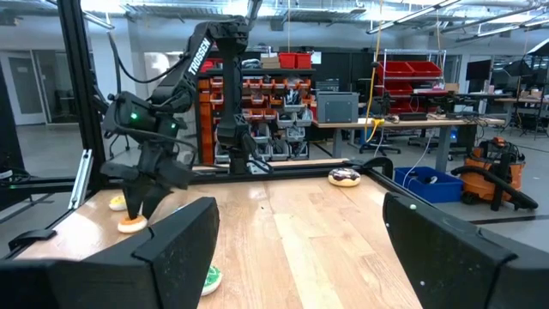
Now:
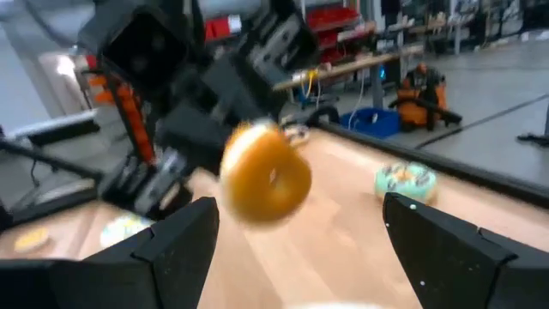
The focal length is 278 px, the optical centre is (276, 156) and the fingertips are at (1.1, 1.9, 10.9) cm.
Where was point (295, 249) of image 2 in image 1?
[323, 271]
